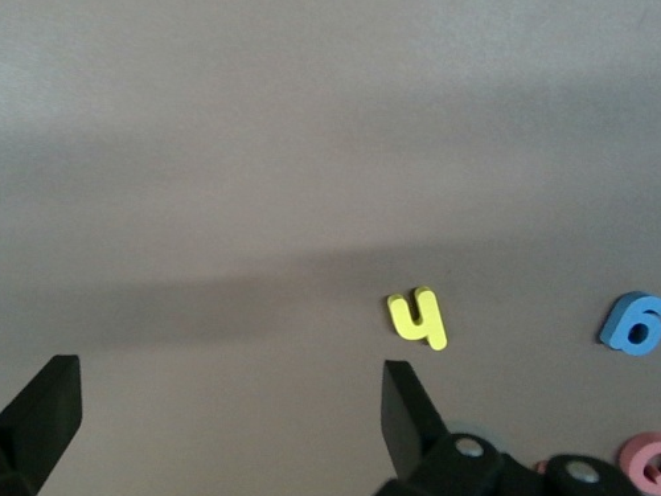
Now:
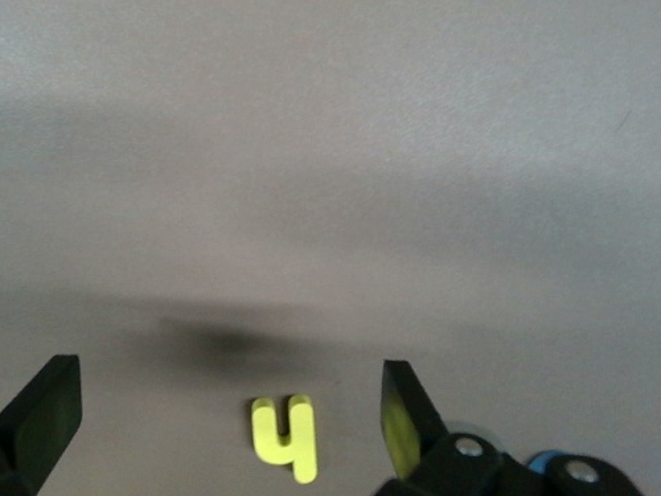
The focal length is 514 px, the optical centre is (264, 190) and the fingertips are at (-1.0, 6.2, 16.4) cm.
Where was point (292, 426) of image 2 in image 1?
[421, 310]
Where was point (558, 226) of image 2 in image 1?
[603, 116]
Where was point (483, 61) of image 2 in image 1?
out of view
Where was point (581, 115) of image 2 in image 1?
[604, 22]
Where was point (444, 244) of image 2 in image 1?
[512, 149]
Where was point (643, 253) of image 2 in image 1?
out of view
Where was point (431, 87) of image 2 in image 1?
[477, 30]
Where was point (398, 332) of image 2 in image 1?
[487, 224]
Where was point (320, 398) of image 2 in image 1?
[438, 286]
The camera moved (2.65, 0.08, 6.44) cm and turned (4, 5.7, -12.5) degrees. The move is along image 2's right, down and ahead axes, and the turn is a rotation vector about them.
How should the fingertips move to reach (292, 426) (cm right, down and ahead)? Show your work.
Match in image 1: (421, 310)
Lens distortion: small
Corrected for the turn = (421, 310) rotated by (-4, -5.7, 12.5) degrees = (336, 371)
Shift in y = 371 - 426 = -55 px
Pixels from centre = 371 - 190 = 181 px
Depth = (focal length × move down - pixels from centre × move ahead) / shift = (514 × 0.08 - 181 × 6.44) / (-55) = (41.12 - 1165.64) / (-55) = -1124.52 / (-55) = 20.4 cm
Right of the camera = (x - centre x) × depth / focal length = (292 - 264) × 20.4 / 514 = 1.1 cm
Down from the camera = (y - centre y) × depth / focal length = (426 - 190) × 20.4 / 514 = 9.4 cm
From the fingertips = (right, down, depth) - fingertips = (1.1, 9.4, 20.4) - (-1.0, 6.2, 16.4) = (2.1, 3.2, 4.0) cm
Would closing now pinch that exact spot? no
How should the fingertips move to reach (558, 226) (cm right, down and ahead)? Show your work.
Match in image 1: (603, 116)
Lens distortion: small, but there's too little parallax to triangulate reliably
Depth by eye ≈ 19.9 cm
Right of the camera = (x - centre x) × depth / focal length = (558 - 264) × 19.9 / 514 = 11.4 cm
Down from the camera = (y - centre y) × depth / focal length = (226 - 190) × 19.9 / 514 = 1.4 cm
From the fingertips = (right, down, depth) - fingertips = (11.4, 1.4, 19.9) - (-1.0, 6.2, 16.4) = (12.4, -4.8, 3.5) cm
Would closing now pinch that exact spot? no
